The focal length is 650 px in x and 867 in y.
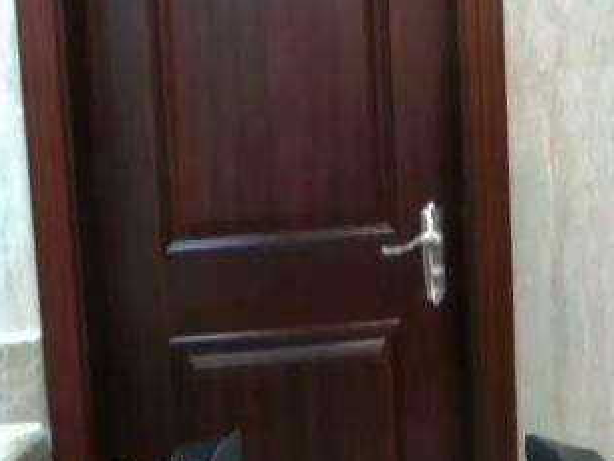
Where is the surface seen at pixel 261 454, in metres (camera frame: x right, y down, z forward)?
(-0.086, 0.320, 1.241)

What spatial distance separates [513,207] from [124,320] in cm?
73.1

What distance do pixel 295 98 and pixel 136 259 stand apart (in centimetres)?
37.3

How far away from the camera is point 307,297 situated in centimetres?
122.6

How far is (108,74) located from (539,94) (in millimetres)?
781

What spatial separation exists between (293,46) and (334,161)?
179 mm

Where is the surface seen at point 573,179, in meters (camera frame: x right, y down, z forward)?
(0.466, -0.067, 1.105)

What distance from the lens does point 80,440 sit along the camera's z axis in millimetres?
1137

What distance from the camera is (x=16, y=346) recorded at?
113.9cm

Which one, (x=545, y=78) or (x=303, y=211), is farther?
(x=303, y=211)

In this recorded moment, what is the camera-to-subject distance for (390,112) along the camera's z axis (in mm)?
1210

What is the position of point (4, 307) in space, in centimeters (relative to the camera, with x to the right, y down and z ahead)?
(-52.0, 9.9, 115.4)

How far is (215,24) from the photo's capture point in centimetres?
122.1

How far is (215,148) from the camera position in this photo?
4.028ft

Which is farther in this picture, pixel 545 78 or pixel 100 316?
pixel 100 316

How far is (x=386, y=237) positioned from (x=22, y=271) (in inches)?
25.38

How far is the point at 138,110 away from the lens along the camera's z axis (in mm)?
1228

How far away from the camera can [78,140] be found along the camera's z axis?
1.162 meters

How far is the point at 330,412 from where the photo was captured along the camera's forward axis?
1232 millimetres
